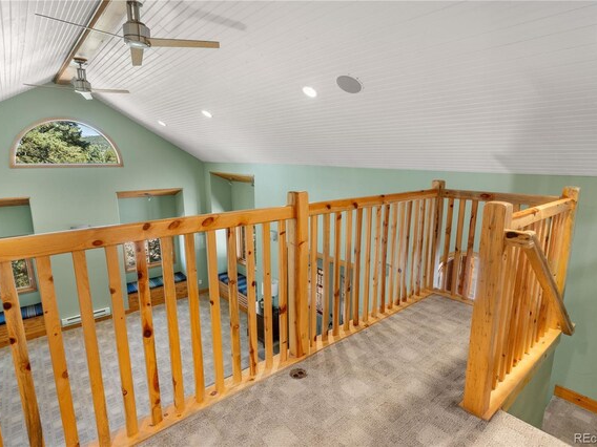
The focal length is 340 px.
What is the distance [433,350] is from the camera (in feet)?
7.58

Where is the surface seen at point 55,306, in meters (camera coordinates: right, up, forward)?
(-0.94, -0.32, 1.34)

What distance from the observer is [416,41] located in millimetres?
2425

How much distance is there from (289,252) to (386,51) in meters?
1.79

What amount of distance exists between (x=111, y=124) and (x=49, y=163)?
144cm

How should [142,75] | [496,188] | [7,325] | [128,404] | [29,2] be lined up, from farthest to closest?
[142,75], [496,188], [29,2], [128,404], [7,325]

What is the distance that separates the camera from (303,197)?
1.99 metres

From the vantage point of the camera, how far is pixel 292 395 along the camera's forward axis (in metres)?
1.89

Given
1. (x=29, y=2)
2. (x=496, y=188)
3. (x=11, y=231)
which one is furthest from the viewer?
(x=11, y=231)

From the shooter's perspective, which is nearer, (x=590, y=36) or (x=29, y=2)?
(x=590, y=36)

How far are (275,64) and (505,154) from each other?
8.16 ft

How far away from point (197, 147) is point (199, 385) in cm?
686

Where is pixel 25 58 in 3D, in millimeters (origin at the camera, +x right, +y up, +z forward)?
(-3064, 1862, 3903)

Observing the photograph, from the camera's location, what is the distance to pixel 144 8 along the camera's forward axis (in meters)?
3.02

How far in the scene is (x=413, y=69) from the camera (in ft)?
8.99

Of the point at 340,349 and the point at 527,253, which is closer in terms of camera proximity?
the point at 527,253

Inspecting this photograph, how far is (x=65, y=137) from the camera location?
706 cm

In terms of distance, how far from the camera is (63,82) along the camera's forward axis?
6.18 m

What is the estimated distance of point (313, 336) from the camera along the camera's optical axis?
234 centimetres

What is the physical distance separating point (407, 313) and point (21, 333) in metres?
2.51

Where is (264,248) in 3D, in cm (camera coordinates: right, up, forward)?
(-19, -14, 195)

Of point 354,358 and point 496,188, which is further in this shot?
point 496,188

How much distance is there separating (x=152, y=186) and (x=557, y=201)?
799cm
